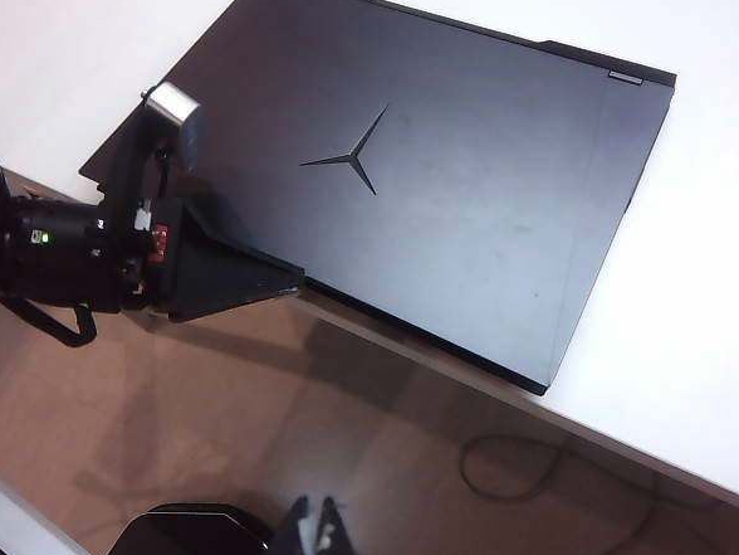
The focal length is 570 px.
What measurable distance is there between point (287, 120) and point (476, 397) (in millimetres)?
802

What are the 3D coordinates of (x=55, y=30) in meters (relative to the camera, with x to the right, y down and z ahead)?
(-0.300, -0.236, 0.547)

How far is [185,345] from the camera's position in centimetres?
122.7

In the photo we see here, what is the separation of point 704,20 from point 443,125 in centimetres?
23.8

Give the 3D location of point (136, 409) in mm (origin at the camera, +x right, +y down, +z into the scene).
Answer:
(-483, 273, 1185)

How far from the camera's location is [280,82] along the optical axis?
45.7 centimetres

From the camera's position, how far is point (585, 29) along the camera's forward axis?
47.1cm

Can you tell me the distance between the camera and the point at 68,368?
124.9cm

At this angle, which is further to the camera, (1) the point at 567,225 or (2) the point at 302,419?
(2) the point at 302,419

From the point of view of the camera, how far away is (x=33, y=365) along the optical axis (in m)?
1.265

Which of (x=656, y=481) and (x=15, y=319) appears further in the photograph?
(x=15, y=319)

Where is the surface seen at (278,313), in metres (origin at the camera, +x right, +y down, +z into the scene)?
(-0.196, 0.078, 1.226)

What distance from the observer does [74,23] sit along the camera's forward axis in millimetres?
548

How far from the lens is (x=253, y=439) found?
3.698 ft

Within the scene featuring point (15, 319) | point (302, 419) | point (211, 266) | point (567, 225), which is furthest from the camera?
point (15, 319)

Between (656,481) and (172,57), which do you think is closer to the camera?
(172,57)

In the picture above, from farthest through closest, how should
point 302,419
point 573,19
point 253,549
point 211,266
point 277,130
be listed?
point 302,419, point 253,549, point 573,19, point 277,130, point 211,266

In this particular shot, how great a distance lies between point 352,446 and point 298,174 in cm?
78.9

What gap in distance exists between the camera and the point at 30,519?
358mm

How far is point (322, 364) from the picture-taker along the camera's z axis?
1.170 meters

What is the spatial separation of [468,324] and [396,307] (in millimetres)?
46

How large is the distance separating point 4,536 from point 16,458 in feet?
3.261

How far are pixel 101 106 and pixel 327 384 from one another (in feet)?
2.504
